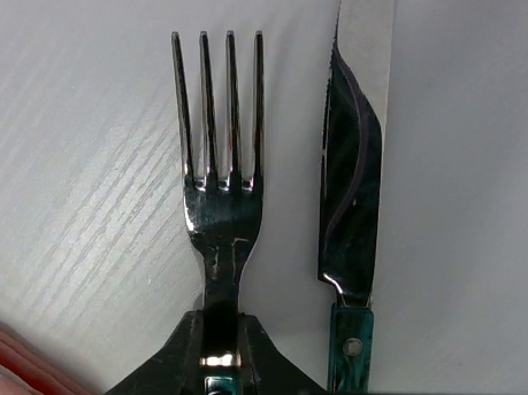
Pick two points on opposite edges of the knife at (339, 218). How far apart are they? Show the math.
Physical size ~ 1.6 cm
Edges: (319, 218), (376, 220)
Apparent size = sqrt((376 - 319)**2 + (220 - 218)**2) = 57 px
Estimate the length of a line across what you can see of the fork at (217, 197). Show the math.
Physical size ~ 2.2 cm
Edges: (184, 198), (261, 197)
Apparent size = sqrt((261 - 184)**2 + (198 - 197)**2) = 77 px
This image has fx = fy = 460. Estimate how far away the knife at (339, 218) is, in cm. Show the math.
Depth = focal length * physical size / apparent size = 460 * 1.6 / 57 = 12.9 cm
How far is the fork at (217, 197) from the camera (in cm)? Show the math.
Depth = focal length * physical size / apparent size = 460 * 2.2 / 77 = 13.1 cm
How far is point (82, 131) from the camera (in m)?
0.133
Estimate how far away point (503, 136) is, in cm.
12.6
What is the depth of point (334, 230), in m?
0.133
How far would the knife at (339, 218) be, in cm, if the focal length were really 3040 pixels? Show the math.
Depth = focal length * physical size / apparent size = 3040 * 1.6 / 57 = 85.3 cm
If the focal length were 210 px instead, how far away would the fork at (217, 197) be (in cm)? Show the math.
Depth = focal length * physical size / apparent size = 210 * 2.2 / 77 = 6.0 cm
